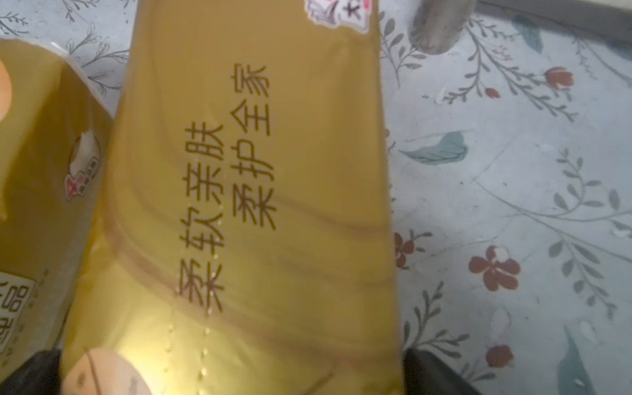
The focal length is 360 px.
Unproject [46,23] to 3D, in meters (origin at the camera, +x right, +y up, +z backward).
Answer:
(-0.172, 0.105, -0.194)

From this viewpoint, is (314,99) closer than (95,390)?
No

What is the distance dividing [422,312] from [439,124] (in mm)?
80

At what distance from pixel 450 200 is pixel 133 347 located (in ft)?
0.46

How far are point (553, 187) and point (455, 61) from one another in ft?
0.23

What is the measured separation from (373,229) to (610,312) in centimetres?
11.9

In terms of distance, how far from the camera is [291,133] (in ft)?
0.31

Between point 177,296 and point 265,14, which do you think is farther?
point 265,14

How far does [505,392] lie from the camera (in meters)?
0.15

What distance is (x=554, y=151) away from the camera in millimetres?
184

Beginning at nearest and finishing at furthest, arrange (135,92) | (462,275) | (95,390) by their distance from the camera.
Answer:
(95,390) → (135,92) → (462,275)

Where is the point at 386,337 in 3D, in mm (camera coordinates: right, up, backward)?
(14, -28, -87)

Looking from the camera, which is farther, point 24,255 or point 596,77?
point 596,77

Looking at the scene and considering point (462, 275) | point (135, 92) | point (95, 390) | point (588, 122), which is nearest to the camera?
point (95, 390)

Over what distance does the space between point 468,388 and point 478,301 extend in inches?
2.96

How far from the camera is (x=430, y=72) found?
0.639 feet

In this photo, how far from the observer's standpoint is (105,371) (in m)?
0.07

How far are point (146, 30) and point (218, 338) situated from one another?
0.277 feet

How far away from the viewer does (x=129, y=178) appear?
84mm

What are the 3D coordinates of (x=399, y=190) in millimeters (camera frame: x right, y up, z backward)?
(35, 4, -173)

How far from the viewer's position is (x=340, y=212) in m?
0.09

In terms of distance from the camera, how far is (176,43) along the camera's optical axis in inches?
3.87

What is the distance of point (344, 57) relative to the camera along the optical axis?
0.338ft
